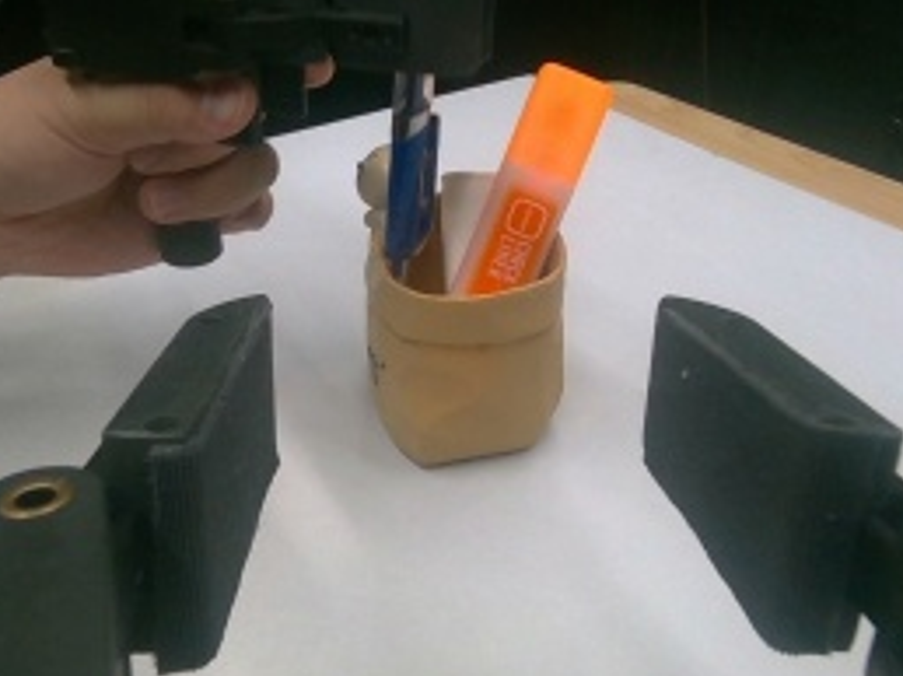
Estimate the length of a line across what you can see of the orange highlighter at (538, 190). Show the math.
True size ≈ 2.5 cm
Edges: (499, 174), (568, 202)
Size in the image = √((568 - 499)² + (202 - 174)²) = 74 px
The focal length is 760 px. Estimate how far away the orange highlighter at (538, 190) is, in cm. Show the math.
Distance from the camera = focal length × true size / size in the image = 760 × 2.5 / 74 = 25.7 cm
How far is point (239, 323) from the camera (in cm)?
9.3
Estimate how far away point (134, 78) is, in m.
0.22
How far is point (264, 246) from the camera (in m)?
0.42
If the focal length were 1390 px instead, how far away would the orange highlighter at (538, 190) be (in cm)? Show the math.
Distance from the camera = focal length × true size / size in the image = 1390 × 2.5 / 74 = 47.0 cm
